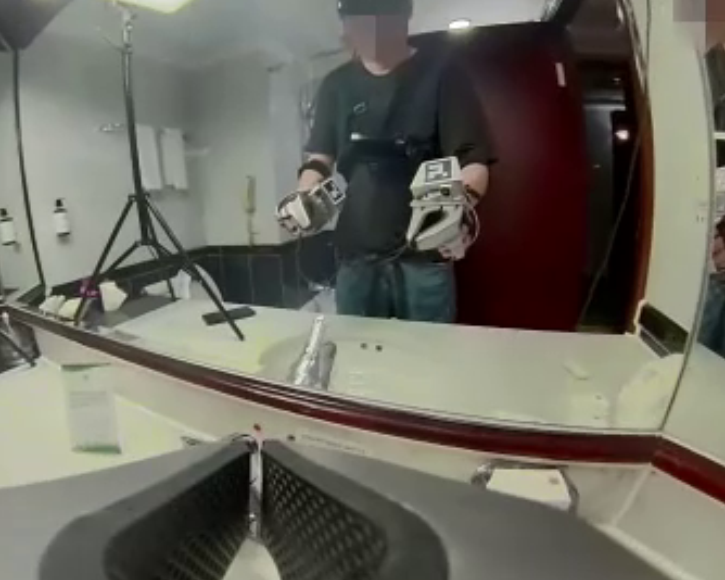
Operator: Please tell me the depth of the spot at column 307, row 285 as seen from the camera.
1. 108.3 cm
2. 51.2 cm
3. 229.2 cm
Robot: 3. 229.2 cm
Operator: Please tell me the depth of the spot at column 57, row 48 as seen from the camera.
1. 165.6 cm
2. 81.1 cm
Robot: 2. 81.1 cm
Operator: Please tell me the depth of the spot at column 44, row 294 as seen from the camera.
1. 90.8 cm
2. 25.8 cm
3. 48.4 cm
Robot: 1. 90.8 cm
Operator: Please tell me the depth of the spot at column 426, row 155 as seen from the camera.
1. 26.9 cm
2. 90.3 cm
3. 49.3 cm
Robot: 2. 90.3 cm
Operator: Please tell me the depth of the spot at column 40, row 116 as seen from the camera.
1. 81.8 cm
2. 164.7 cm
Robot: 1. 81.8 cm
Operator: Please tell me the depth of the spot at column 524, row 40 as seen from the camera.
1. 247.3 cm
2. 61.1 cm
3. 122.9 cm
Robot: 3. 122.9 cm
